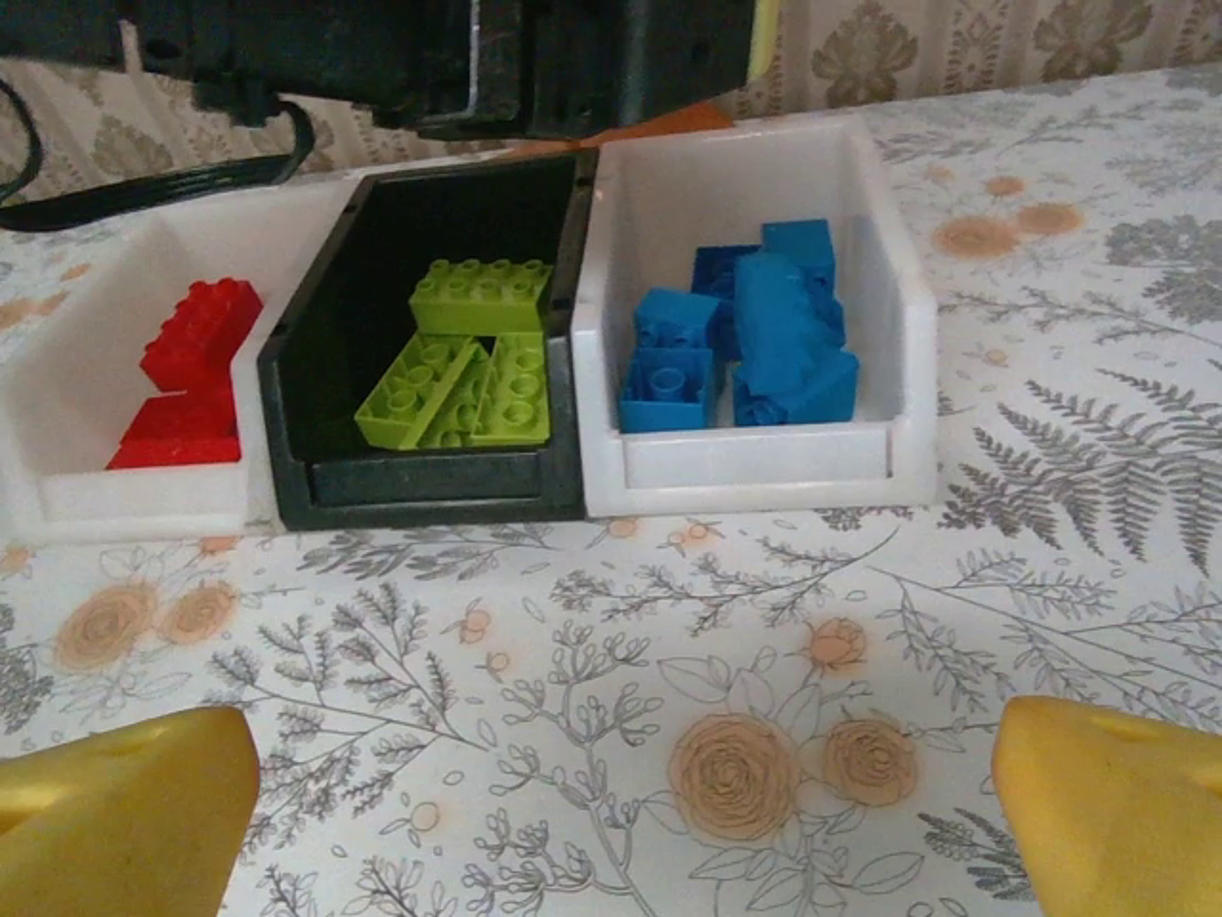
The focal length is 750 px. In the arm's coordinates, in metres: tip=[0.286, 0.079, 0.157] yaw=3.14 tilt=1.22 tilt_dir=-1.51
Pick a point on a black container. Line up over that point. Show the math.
Black container: at (520, 209)
Going straight down, the gripper lands: below the picture
Offset right in the picture ~ -0.057 m
Offset up in the picture ~ 0.301 m
Picture right, in the arm's axes = (cos(yaw), sin(yaw)) = (cos(3.14), sin(3.14)) = (-1.000, 0.002)
Picture up, in the arm's axes = (-sin(yaw), cos(yaw)) = (-0.002, -1.000)
Move = offset right * picture right + offset up * picture up = -0.057 * (-1.000, 0.002) + 0.301 * (-0.002, -1.000) = (0.056, -0.301) m
New position = tip + move = (0.286, 0.079) + (0.056, -0.301) = (0.342, -0.222) m
Distance to move = sqrt(0.056**2 + (-0.301)**2) = 0.306 m
Lined up already (within 0.02 m)? 0.306 >= 0.02, so no
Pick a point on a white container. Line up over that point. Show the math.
White container: at (673, 195)
Going straight down, the gripper lands: below the picture
Offset right in the picture ~ 0.017 m
Offset up in the picture ~ 0.298 m
Picture right, in the arm's axes = (cos(yaw), sin(yaw)) = (cos(3.14), sin(3.14)) = (-1.000, 0.002)
Picture up, in the arm's axes = (-sin(yaw), cos(yaw)) = (-0.002, -1.000)
Move = offset right * picture right + offset up * picture up = 0.017 * (-1.000, 0.002) + 0.298 * (-0.002, -1.000) = (-0.018, -0.298) m
New position = tip + move = (0.286, 0.079) + (-0.018, -0.298) = (0.268, -0.219) m
Distance to move = sqrt((-0.018)**2 + (-0.298)**2) = 0.299 m
Lined up already (within 0.02 m)? 0.299 >= 0.02, so no
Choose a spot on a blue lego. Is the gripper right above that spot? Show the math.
Blue lego: at (669, 390)
Going straight down, the gripper lands: below the picture
Offset right in the picture ~ 0.004 m
Offset up in the picture ~ 0.183 m
Picture right, in the arm's axes = (cos(yaw), sin(yaw)) = (cos(3.14), sin(3.14)) = (-1.000, 0.002)
Picture up, in the arm's axes = (-sin(yaw), cos(yaw)) = (-0.002, -1.000)
Move = offset right * picture right + offset up * picture up = 0.004 * (-1.000, 0.002) + 0.183 * (-0.002, -1.000) = (-0.004, -0.183) m
New position = tip + move = (0.286, 0.079) + (-0.004, -0.183) = (0.282, -0.104) m
Distance to move = sqrt((-0.004)**2 + (-0.183)**2) = 0.183 m
Lined up (within 0.02 m)? 0.183 >= 0.02, so no
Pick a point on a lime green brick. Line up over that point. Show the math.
Lime green brick: at (472, 297)
Going straight down, the gripper lands: below the picture
Offset right in the picture ~ -0.080 m
Offset up in the picture ~ 0.253 m
Picture right, in the arm's axes = (cos(yaw), sin(yaw)) = (cos(3.14), sin(3.14)) = (-1.000, 0.002)
Picture up, in the arm's axes = (-sin(yaw), cos(yaw)) = (-0.002, -1.000)
Move = offset right * picture right + offset up * picture up = -0.080 * (-1.000, 0.002) + 0.253 * (-0.002, -1.000) = (0.079, -0.253) m
New position = tip + move = (0.286, 0.079) + (0.079, -0.253) = (0.365, -0.174) m
Distance to move = sqrt(0.079**2 + (-0.253)**2) = 0.265 m
Lined up already (within 0.02 m)? 0.265 >= 0.02, so no
